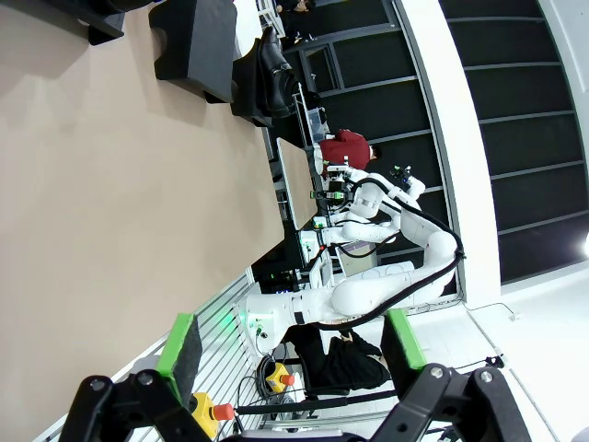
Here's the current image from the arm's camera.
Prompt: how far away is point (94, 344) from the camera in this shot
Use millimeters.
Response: About 294 mm

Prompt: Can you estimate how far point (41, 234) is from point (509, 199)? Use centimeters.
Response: About 496.6 cm

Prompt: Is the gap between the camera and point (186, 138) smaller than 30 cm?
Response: No

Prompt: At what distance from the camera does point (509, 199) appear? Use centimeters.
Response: About 398.8 cm

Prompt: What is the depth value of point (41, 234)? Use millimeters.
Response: About 256 mm

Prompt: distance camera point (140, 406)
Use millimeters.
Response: About 92 mm

